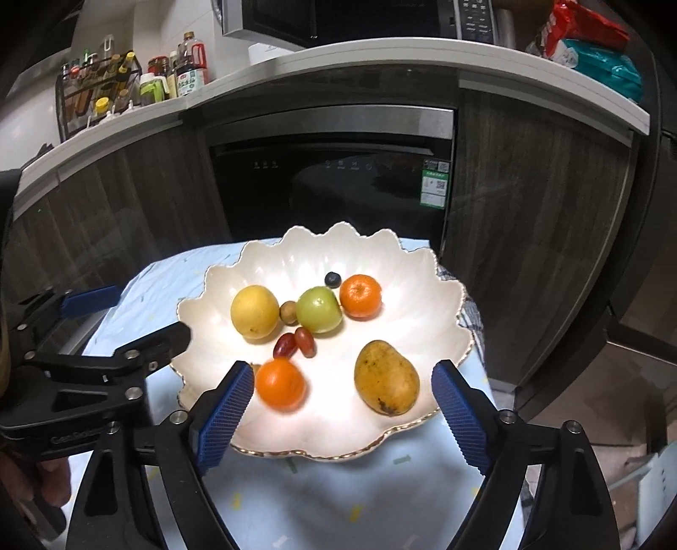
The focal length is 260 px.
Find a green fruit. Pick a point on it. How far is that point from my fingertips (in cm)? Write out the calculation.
Where the fingertips would meet: at (344, 363), depth ≈ 12.9 cm
Green fruit: at (318, 310), depth ≈ 25.5 cm
Forward = object depth − fingertip depth = 25.5 − 12.9 = 12.6 cm
Right of the fingertips ≈ -2.5 cm
Down from the fingertips ≈ -1.8 cm
Distance = √(forward² + right² + down²) = √(12.6² + (-2.5)² + (-1.8)²) = 13.0 cm
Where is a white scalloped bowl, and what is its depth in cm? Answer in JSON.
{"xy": [334, 426], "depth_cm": 19.7}
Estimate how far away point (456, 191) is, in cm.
38.6
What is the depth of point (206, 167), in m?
0.595
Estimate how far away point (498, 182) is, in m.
0.339
